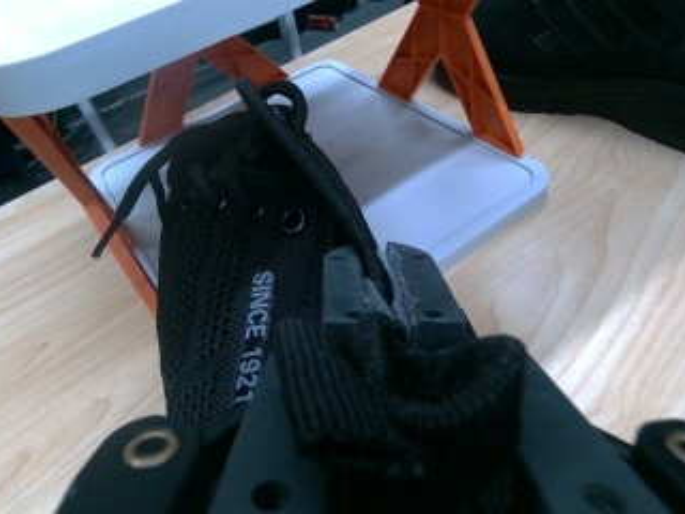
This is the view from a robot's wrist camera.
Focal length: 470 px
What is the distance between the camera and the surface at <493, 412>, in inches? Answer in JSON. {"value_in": 2.4}
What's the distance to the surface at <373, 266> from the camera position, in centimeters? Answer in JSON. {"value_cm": 11.8}
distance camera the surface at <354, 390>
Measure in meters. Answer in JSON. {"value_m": 0.067}
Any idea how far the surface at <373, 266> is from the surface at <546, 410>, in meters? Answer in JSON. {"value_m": 0.059}
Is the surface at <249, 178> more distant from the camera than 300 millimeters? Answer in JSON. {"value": false}
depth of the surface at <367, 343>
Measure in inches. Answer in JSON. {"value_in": 3.1}
